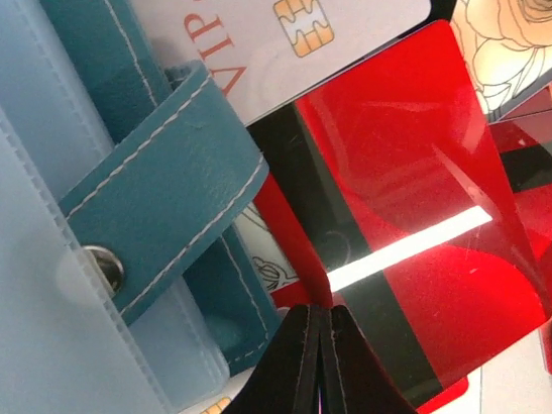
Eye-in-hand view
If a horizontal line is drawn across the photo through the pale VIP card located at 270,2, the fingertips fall below it.
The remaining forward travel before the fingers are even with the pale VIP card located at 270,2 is 1.5 cm.
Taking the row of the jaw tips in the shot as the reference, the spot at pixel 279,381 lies below it.
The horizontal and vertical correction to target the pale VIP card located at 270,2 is 1.0 cm left and 6.5 cm up.
